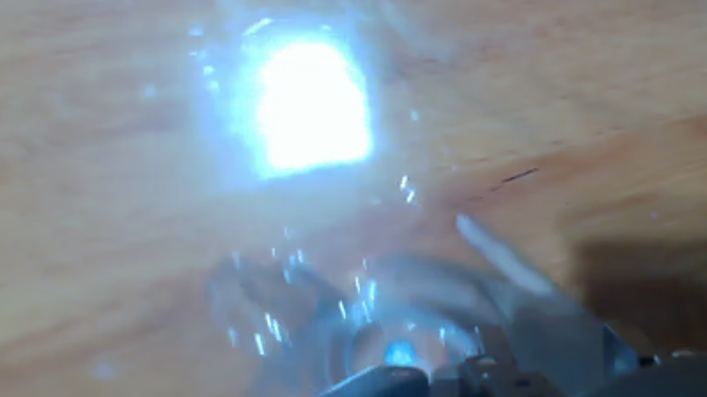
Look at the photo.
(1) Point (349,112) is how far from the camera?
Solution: The camera is 37.9 cm from point (349,112).
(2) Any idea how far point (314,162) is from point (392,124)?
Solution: Roughly 4.1 cm in a straight line.
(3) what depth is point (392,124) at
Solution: 37.8 cm, roughly.
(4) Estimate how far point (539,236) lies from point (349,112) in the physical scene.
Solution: Around 10.8 cm, point to point.
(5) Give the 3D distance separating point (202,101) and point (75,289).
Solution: About 10.6 cm.
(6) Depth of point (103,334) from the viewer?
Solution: Close to 39.0 cm.
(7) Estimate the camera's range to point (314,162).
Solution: 38.1 cm from the camera.
